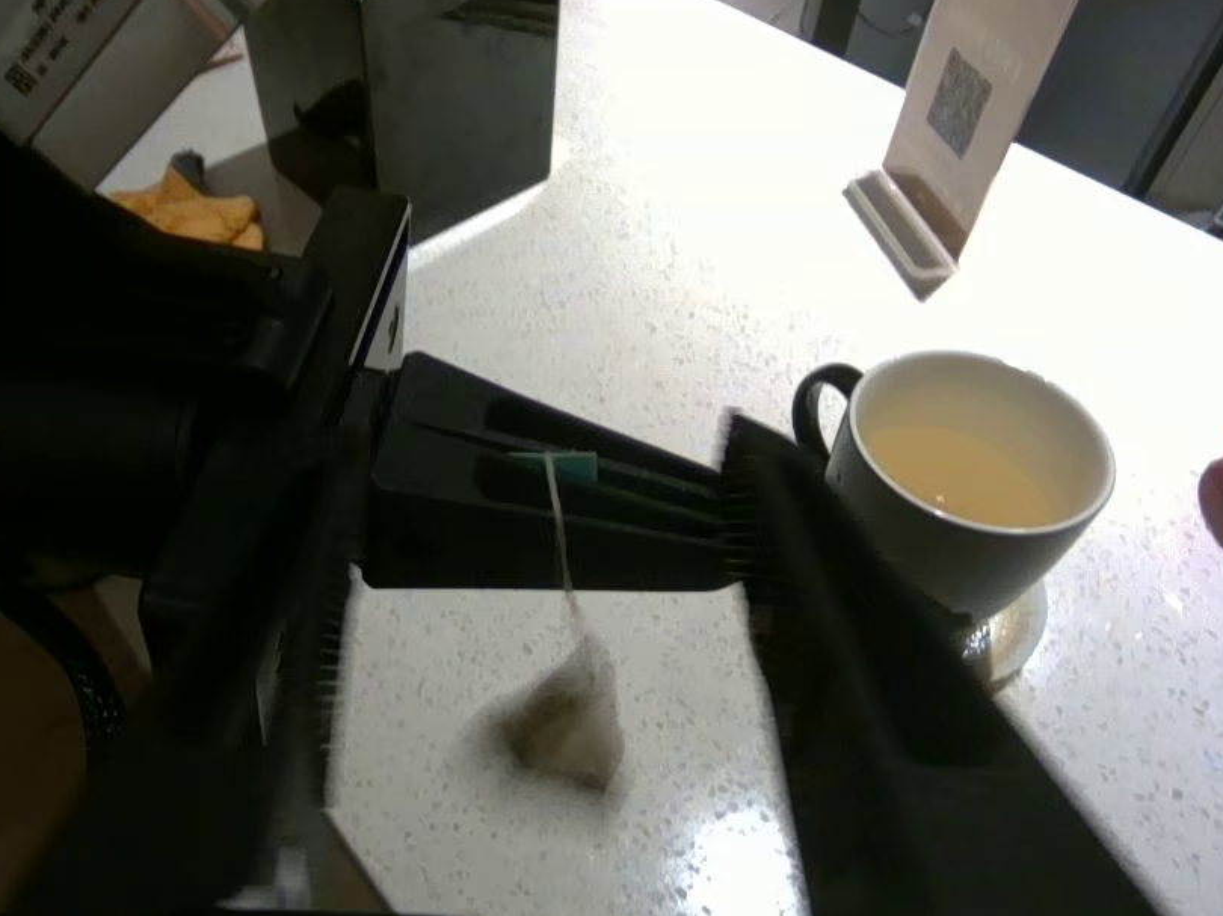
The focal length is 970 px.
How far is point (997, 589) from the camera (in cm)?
34.5
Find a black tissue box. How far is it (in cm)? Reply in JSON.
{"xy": [400, 30], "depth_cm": 49.9}
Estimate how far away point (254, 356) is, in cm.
16.4
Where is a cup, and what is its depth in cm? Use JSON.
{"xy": [971, 465], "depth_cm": 38.1}
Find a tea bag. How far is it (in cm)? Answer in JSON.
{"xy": [562, 722], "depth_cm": 38.1}
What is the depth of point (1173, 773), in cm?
35.9
